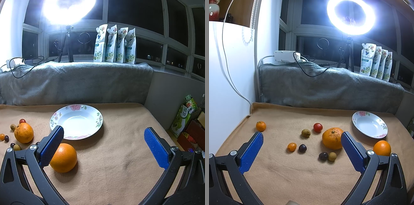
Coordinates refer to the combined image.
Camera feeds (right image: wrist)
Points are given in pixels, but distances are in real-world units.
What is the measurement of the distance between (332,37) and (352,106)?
90.5 cm

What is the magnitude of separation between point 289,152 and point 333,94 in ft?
0.912

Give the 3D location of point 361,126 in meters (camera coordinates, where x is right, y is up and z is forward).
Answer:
(0.214, -0.098, 0.366)

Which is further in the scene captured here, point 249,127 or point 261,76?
point 261,76

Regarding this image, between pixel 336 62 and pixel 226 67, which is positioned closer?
pixel 226 67

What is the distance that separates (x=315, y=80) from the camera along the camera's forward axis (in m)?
0.387

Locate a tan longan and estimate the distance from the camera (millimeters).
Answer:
(332,156), 225 millimeters

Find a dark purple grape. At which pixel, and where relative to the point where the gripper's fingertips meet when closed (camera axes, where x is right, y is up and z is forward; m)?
(302, 148), offset (-0.010, -0.091, 0.121)

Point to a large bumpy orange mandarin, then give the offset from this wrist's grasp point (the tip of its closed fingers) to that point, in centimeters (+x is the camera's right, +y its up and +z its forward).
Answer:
(332, 138), offset (7.1, -6.1, 12.3)

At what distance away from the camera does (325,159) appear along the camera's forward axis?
22.9 centimetres

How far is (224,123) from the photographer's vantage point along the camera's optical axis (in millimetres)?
210

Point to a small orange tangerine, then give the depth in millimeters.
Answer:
[261, 126], 293 millimeters

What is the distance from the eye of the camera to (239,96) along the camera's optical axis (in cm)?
29.0

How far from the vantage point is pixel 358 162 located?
0.213 feet

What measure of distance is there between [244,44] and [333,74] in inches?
15.05

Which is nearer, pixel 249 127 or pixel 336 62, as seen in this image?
pixel 249 127

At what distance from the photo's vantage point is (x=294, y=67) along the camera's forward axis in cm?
38.4

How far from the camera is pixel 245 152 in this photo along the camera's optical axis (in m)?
0.061

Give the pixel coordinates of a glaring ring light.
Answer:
(350,16)

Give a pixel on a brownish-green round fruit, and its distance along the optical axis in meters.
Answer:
[305, 132], 0.300 meters

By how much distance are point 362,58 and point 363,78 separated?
28.3 cm

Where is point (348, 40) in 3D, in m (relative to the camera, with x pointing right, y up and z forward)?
(0.211, 0.341, 0.426)

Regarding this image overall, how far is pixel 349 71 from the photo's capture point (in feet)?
1.300
